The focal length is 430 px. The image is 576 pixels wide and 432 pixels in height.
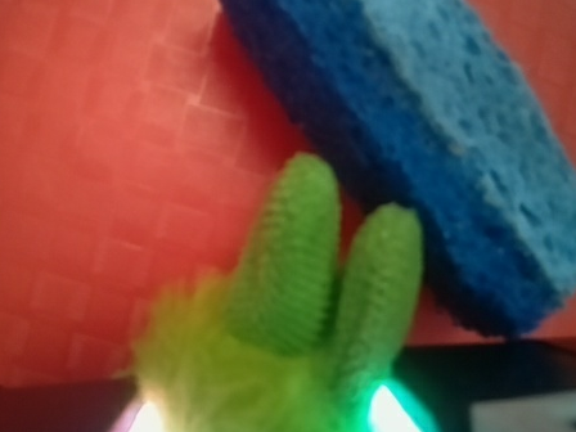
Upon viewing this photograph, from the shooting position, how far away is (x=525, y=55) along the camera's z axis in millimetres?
80

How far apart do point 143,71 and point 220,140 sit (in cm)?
1.7

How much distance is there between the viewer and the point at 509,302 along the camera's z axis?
0.173ft

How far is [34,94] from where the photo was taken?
6.5 centimetres

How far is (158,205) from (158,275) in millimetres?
12

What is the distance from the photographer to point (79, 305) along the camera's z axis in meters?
0.066

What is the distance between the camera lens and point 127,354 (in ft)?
0.218

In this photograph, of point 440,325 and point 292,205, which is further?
point 440,325

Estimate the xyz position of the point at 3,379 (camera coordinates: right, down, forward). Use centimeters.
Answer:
(-4.6, 2.7, 6.3)

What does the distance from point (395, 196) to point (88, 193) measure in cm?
4.7

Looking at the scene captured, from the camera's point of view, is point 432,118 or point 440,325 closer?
point 432,118

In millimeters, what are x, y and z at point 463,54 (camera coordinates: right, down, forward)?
(20, -18, 48)

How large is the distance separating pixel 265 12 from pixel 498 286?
4.3cm

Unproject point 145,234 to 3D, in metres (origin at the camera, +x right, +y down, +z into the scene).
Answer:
(-0.023, 0.003, 0.068)

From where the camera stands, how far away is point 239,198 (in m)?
0.070

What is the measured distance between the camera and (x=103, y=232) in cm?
6.6

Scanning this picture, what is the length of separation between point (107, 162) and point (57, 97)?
13mm

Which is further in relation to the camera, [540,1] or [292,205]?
[540,1]

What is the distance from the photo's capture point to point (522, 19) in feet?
0.263

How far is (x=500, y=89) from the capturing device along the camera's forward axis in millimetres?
49

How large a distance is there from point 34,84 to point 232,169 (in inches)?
1.36
